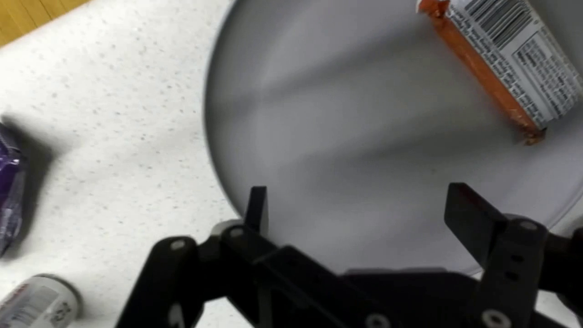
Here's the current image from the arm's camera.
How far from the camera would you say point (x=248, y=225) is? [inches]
4.9 in
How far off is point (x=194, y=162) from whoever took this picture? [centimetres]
25.5 cm
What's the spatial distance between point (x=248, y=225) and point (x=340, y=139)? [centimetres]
13.2 cm
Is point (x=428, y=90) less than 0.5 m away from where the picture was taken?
Yes
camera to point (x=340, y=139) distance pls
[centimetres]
23.9 cm
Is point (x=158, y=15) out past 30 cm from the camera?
No
